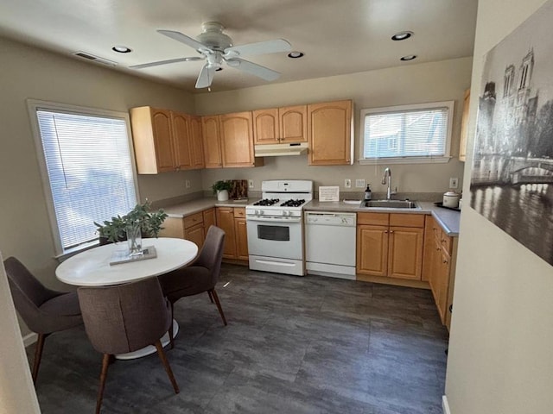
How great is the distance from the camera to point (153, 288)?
68.2 inches

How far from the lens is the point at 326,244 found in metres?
3.42

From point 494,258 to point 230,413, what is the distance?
1.69 meters

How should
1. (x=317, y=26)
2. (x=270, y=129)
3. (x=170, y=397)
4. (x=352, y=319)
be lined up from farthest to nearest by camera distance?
(x=270, y=129) > (x=352, y=319) > (x=317, y=26) > (x=170, y=397)

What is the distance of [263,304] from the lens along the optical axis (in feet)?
9.66

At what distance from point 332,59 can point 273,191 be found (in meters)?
1.92

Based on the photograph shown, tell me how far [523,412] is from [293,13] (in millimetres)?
2370

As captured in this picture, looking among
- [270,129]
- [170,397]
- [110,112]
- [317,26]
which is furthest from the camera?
[270,129]

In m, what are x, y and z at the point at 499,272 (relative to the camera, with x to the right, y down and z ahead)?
(0.81, 0.24, 1.00)

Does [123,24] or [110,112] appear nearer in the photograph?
[123,24]

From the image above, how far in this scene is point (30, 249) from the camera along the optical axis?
2.46 m

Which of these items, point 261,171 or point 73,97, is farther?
point 261,171

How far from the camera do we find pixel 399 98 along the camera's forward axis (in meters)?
3.40

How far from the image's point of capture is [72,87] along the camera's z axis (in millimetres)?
2752

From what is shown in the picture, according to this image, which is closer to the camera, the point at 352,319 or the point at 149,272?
the point at 149,272

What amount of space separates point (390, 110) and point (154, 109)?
291 centimetres

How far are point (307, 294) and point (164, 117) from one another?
2.80m

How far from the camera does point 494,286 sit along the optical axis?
104 centimetres

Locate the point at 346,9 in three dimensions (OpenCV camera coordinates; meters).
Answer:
(0.49, -1.39, 1.94)

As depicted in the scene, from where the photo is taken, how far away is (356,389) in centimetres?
184

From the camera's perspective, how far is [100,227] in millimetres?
2219

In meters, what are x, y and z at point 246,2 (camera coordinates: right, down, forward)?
(-0.19, -1.34, 1.80)

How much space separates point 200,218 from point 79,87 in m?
1.93
